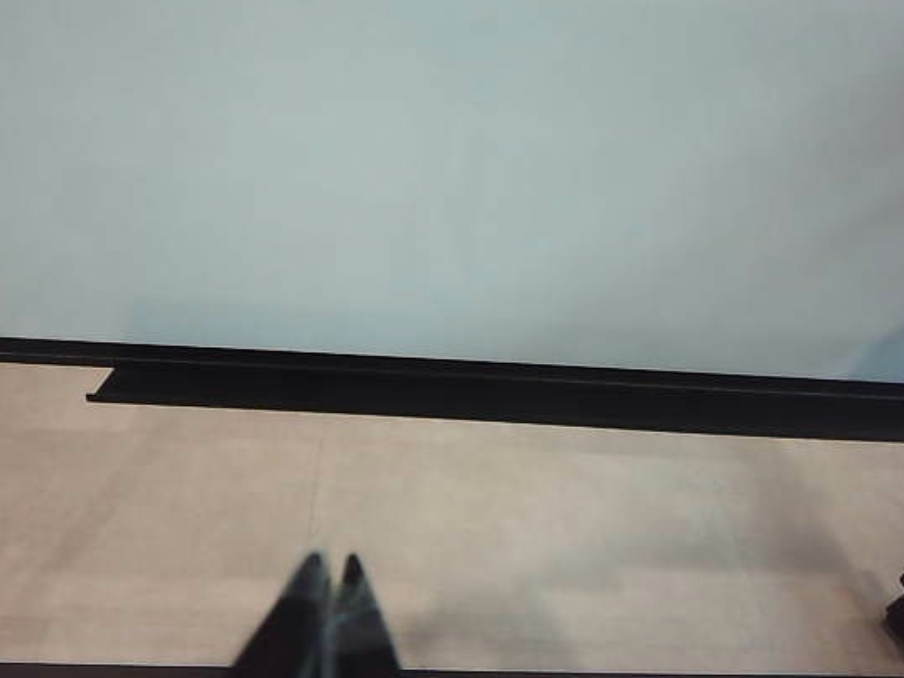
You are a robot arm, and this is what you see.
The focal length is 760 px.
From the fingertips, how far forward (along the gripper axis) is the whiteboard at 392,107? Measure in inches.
17.1 inches
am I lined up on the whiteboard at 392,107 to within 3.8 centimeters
no
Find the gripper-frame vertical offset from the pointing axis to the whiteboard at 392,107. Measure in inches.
2.6 inches down
